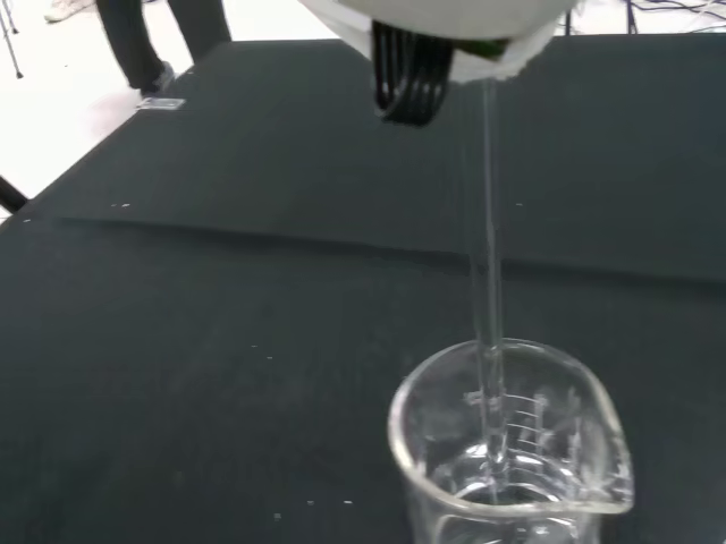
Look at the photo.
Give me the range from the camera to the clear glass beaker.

roughly 25.4 cm

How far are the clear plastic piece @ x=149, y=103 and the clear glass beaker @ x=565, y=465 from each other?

roughly 56.9 cm

